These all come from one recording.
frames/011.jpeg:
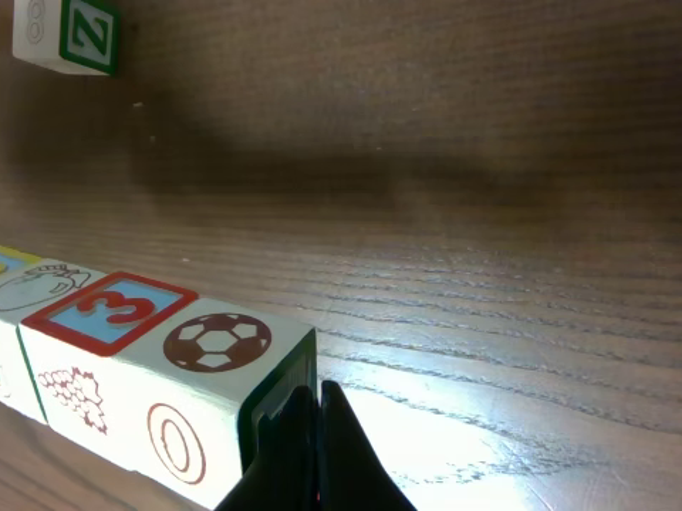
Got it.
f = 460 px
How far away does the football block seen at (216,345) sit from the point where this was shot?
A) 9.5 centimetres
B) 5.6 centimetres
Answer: A) 9.5 centimetres
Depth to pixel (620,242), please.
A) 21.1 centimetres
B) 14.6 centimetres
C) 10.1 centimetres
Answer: B) 14.6 centimetres
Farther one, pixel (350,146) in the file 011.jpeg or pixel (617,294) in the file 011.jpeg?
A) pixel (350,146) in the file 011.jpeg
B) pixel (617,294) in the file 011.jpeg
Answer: A) pixel (350,146) in the file 011.jpeg
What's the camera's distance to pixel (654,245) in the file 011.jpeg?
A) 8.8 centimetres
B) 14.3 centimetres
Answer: B) 14.3 centimetres
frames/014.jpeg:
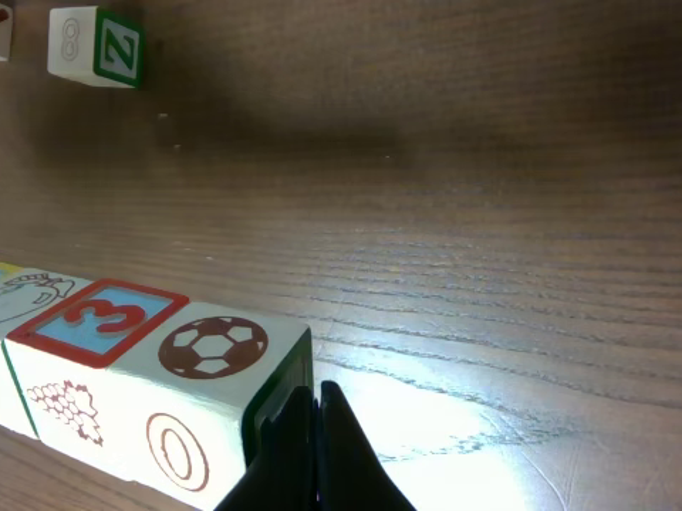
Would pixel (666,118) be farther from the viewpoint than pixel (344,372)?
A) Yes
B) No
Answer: B) No
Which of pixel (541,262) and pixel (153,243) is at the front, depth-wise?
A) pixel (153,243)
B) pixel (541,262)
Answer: B) pixel (541,262)
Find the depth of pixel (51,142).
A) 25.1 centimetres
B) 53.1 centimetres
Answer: A) 25.1 centimetres
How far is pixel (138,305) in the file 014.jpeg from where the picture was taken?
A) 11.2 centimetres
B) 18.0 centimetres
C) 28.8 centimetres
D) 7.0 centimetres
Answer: A) 11.2 centimetres
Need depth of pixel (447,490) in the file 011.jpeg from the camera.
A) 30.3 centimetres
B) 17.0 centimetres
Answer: B) 17.0 centimetres
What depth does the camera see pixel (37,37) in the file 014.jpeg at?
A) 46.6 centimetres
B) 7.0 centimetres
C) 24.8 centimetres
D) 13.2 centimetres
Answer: C) 24.8 centimetres
